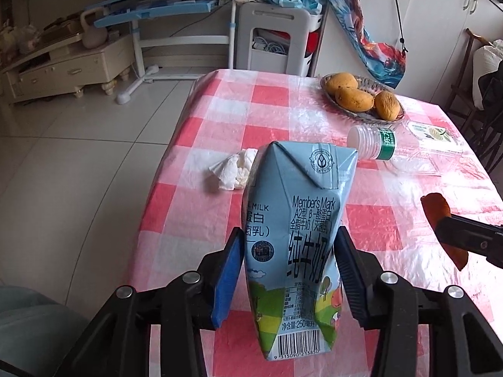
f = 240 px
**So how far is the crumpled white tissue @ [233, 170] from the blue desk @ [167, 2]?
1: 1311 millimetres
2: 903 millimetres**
2

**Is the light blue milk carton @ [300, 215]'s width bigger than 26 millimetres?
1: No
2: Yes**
2

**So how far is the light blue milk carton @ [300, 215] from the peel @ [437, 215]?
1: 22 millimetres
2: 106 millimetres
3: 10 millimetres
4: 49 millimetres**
2

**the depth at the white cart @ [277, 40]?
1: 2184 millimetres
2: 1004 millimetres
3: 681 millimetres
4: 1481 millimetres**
2

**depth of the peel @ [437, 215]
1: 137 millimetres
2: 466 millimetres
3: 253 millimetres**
1

